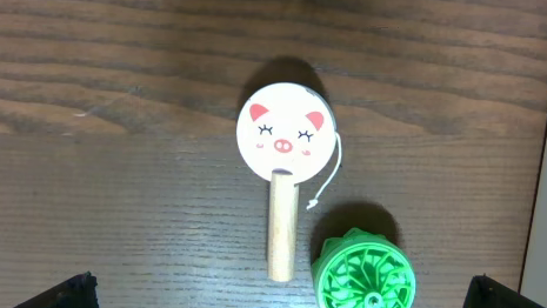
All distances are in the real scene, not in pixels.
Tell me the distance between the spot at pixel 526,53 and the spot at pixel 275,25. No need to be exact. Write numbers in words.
fourteen centimetres
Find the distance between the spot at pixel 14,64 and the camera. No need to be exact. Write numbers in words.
twenty centimetres
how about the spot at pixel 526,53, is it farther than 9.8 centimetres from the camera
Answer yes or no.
yes
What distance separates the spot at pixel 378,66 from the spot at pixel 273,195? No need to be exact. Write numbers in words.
nine centimetres
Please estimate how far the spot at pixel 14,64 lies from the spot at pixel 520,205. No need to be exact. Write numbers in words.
twenty-nine centimetres
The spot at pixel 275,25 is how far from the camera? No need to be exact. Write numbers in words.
twenty centimetres
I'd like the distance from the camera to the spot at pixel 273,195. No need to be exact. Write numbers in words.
nineteen centimetres
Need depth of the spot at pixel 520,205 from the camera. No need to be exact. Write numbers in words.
twenty-one centimetres
